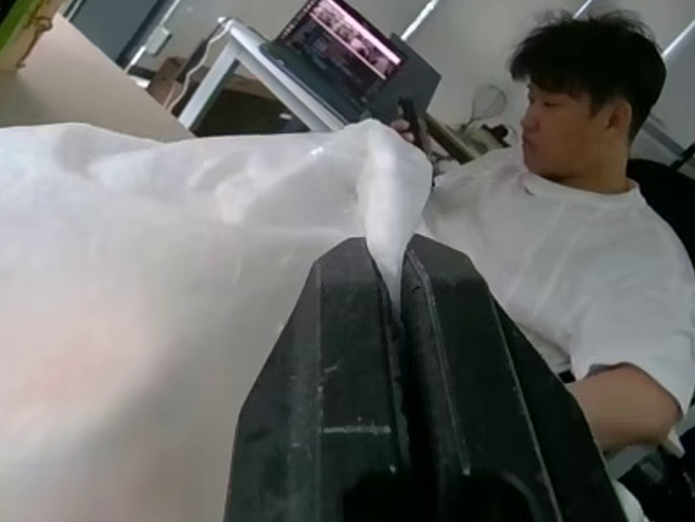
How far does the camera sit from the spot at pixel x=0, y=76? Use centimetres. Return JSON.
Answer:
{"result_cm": 45.9}
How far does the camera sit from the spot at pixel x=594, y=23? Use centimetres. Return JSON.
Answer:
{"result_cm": 94.4}
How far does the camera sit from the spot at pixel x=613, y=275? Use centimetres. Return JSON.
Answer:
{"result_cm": 92.1}
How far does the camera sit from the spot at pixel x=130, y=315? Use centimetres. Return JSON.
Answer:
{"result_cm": 9.2}
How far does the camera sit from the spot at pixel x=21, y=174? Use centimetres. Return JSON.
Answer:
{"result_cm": 10.7}
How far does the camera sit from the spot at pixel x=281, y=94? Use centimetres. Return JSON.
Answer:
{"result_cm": 136.0}
